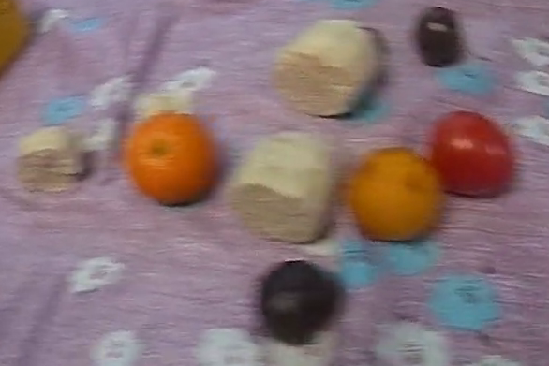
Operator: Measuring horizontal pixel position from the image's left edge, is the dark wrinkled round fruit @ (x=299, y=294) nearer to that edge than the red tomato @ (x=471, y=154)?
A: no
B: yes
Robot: B
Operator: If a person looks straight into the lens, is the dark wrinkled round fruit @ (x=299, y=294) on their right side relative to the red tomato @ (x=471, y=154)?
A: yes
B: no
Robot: A
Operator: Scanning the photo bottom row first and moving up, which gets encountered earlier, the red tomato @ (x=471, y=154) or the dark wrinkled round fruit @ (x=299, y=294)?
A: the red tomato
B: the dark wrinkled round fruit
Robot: B
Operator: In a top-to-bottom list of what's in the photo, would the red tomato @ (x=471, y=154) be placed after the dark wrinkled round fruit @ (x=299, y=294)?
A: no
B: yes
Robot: A
